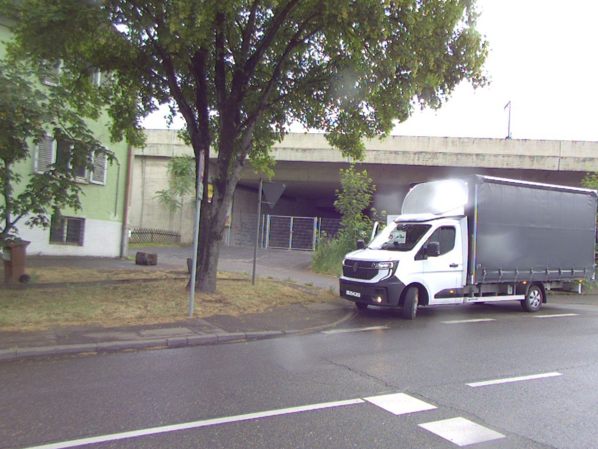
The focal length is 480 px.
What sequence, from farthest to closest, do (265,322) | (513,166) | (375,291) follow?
1. (513,166)
2. (375,291)
3. (265,322)

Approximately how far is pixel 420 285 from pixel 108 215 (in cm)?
1221

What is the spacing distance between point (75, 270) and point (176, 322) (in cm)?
534

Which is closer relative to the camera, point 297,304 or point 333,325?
point 333,325

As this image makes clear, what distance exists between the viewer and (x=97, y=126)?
17.5 m

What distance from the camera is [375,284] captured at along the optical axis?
10.5 m

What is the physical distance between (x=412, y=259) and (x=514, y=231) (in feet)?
10.7

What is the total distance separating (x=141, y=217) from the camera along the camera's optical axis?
32720 millimetres

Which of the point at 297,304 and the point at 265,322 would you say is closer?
the point at 265,322

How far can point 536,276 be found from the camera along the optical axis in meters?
12.5

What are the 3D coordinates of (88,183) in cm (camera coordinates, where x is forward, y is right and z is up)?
(1729, -751, 137)

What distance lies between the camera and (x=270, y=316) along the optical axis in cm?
946

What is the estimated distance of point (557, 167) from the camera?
97.2 ft

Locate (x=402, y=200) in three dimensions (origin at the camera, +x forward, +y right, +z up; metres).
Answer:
(12.54, 2.70, 0.59)

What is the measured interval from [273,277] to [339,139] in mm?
4695

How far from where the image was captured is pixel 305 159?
1276 inches

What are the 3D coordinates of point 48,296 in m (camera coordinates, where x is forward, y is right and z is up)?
(9.79, -5.09, -1.41)

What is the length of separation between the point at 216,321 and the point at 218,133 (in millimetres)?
4282

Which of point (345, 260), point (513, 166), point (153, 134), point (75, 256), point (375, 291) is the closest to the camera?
point (375, 291)

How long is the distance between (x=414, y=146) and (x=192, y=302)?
74.6ft

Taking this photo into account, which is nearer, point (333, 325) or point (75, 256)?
point (333, 325)

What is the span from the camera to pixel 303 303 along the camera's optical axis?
11297mm

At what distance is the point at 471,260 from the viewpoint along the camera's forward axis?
1123 cm
